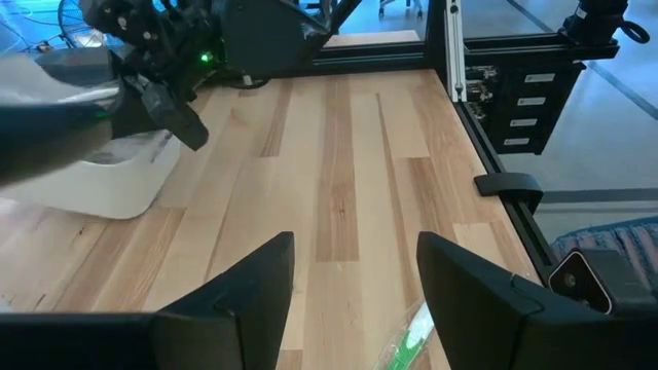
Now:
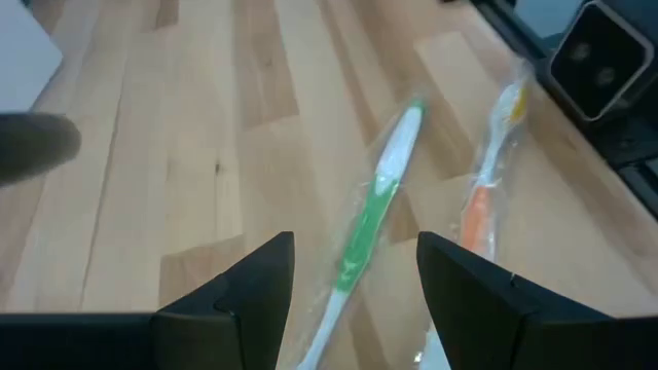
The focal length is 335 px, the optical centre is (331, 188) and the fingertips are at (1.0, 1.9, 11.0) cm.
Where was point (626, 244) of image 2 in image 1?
out of view
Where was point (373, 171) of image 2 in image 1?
[407, 327]
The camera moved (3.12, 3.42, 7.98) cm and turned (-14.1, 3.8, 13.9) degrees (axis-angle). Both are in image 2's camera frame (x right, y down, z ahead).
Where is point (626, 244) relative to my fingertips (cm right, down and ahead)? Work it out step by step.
Same point in image 1: out of view, so can't triangulate
Depth ~ 14.3 cm
Right of the camera ~ 12.8 cm
Down from the camera ~ 2.4 cm
Offset = (right, down, depth) - fingertips = (12.8, 2.4, 14.3) - (1.0, 1.9, 11.0) = (11.8, 0.5, 3.3) cm
Between the fingers? no
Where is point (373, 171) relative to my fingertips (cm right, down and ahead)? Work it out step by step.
Same point in image 1: (407, 327)
Lens distortion: small
Corrected for the turn = (407, 327) rotated by (14.1, -3.8, -13.9) degrees = (399, 220)
Disparity in y = 220 - 171 = 49 px
Pixels from centre = 220 - 188 = 32 px
Depth = (focal length * move down - pixels from centre * move ahead) / disparity = (335 * 3.42 - 32 * 7.98) / 49 = (1145.7 - 255.36) / 49 = 890.34 / 49 = 18.2 cm
Right of the camera = (x - centre x) * depth / focal length = (373 - 331) * 18.2 / 335 = 2.3 cm
Down from the camera = (y - centre y) * depth / focal length = (171 - 188) * 18.2 / 335 = -0.9 cm
Offset = (right, down, depth) - fingertips = (2.3, -0.9, 18.2) - (1.0, 1.9, 11.0) = (1.3, -2.8, 7.2) cm
Between the fingers? no
